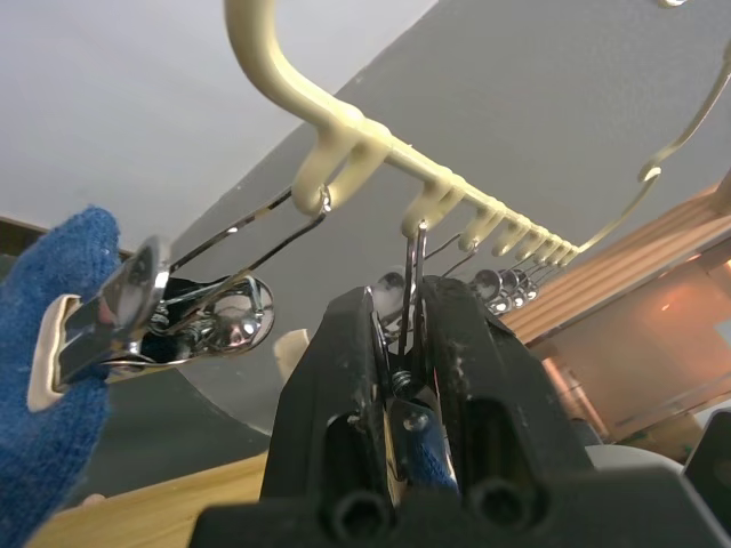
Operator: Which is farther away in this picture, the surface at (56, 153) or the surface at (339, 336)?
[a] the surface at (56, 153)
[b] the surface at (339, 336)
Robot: [a]
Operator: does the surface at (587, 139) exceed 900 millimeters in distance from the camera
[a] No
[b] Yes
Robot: [a]
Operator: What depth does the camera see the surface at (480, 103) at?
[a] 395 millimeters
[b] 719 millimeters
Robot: [b]
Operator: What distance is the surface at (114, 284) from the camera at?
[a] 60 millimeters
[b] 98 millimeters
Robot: [b]
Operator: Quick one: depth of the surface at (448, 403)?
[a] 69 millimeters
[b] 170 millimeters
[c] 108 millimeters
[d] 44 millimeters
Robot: [a]
